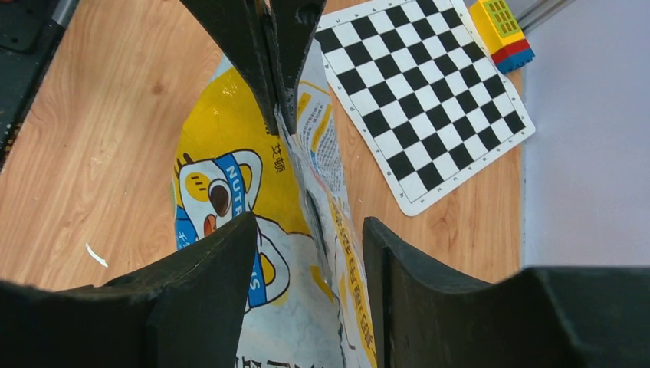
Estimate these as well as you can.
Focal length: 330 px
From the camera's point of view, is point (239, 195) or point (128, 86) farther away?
point (128, 86)
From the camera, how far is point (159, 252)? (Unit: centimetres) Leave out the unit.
37.5
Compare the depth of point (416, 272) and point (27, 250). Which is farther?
point (27, 250)
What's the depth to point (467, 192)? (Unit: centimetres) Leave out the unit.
53.1
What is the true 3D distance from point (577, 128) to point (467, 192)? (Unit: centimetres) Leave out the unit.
20.6
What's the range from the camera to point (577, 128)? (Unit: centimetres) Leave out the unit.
52.7
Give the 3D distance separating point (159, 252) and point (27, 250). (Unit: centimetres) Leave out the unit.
12.4
